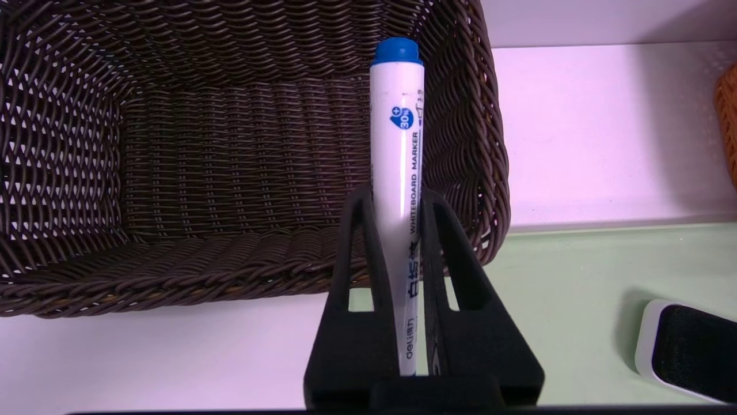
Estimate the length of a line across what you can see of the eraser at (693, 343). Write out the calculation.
Actual size ≈ 5.7 cm
Opposite edges: (679, 390), (704, 311)
Size in the image = √((704 - 679)² + (390 - 311)²) = 83 px
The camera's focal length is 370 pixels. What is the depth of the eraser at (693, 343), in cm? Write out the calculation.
Depth = focal length · actual size / size in the image = 370 · 5.7 / 83 = 25.4 cm
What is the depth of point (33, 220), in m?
0.221
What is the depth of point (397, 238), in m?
0.127
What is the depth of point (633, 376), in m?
0.276
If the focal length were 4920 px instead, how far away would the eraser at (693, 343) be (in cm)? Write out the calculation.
Depth = focal length · actual size / size in the image = 4920 · 5.7 / 83 = 337.9 cm
